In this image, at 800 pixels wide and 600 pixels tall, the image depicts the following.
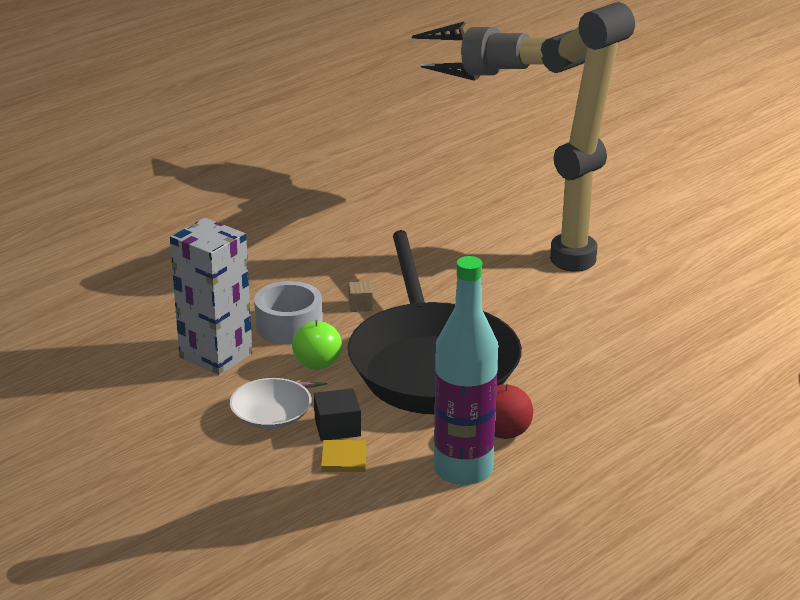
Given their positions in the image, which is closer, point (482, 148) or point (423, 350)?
point (423, 350)

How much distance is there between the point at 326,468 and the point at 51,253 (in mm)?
721

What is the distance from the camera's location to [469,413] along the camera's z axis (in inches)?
77.00

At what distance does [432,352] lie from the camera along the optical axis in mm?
2266

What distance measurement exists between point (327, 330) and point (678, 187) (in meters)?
0.799

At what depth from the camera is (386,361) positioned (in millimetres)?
2246

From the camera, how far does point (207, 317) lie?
2181mm

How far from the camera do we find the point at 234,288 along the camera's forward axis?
218.5cm

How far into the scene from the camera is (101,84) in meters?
3.075

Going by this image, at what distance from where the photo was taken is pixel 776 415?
214.5 centimetres

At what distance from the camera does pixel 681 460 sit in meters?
2.058

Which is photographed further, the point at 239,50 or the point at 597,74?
the point at 239,50

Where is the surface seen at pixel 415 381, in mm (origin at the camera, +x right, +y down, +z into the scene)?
(21, 112, 2203)

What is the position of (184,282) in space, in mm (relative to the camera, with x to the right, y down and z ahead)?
(-294, -24, 2180)

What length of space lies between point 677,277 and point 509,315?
0.943 ft

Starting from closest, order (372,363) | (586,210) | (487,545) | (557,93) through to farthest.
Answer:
(487,545)
(372,363)
(586,210)
(557,93)

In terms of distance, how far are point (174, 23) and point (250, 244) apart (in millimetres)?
972

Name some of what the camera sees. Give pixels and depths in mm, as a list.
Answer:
- box (211, 295): 2156 mm
